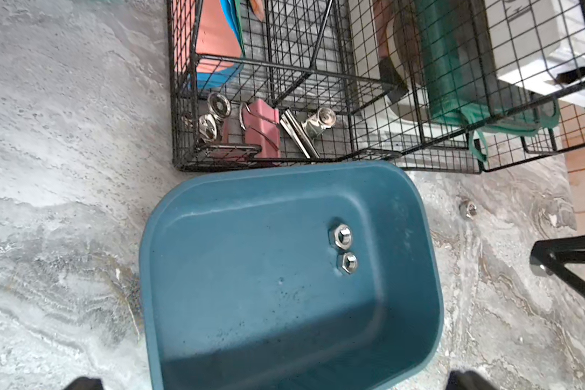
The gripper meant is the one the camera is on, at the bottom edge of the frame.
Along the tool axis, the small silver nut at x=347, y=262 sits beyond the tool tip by 21.0cm.
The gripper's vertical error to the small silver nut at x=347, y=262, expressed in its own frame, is 13.0cm down.
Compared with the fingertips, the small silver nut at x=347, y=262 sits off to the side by 6.8cm right.
